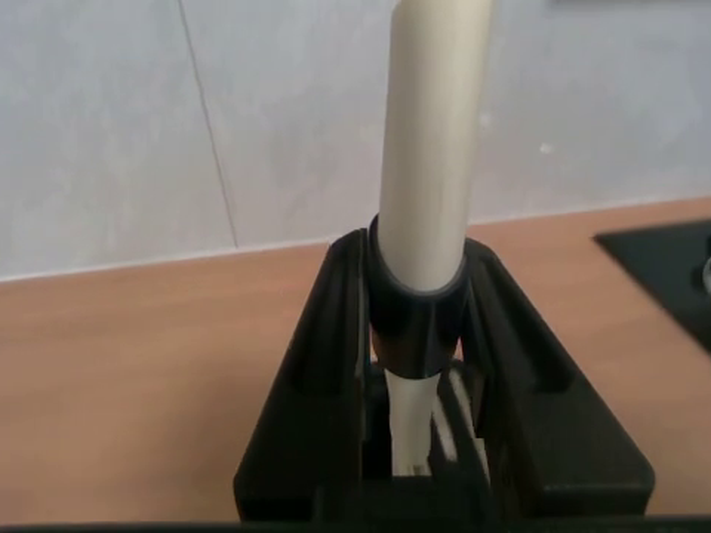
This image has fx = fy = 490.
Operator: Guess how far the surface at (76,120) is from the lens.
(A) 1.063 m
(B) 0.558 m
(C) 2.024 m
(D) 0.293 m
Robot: B
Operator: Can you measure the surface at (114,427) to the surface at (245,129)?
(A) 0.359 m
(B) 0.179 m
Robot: A
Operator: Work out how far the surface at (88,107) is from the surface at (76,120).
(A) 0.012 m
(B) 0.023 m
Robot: B
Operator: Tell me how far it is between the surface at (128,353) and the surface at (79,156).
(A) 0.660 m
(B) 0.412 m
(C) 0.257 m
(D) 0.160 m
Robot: C
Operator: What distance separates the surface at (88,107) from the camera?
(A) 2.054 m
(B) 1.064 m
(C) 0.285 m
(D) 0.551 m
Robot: D
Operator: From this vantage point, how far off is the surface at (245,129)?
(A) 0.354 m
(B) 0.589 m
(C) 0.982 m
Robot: B
